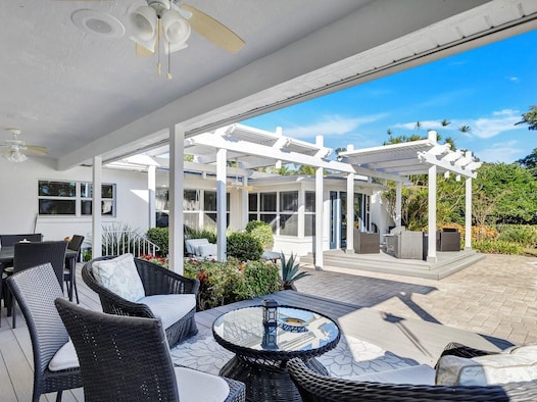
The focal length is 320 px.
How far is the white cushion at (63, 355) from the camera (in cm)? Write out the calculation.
Endpoints: (47, 367), (79, 361)
Physical size ≈ 18.7 cm
Size in the image = √((79 − 47)² + (367 − 361)²) = 33 px
Distance = focal length × physical size / size in the image = 320 × 18.7 / 33 = 181.3 cm
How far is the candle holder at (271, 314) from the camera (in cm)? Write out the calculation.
Endpoints: (270, 299), (270, 325)
Physical size ≈ 21.0 cm
Size in the image = 325 − 299 = 26 px
Distance = focal length × physical size / size in the image = 320 × 21.0 / 26 = 258.5 cm
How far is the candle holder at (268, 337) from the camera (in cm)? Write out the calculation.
Endpoints: (269, 322), (269, 350)
Physical size ≈ 20.5 cm
Size in the image = 350 − 322 = 28 px
Distance = focal length × physical size / size in the image = 320 × 20.5 / 28 = 234.3 cm
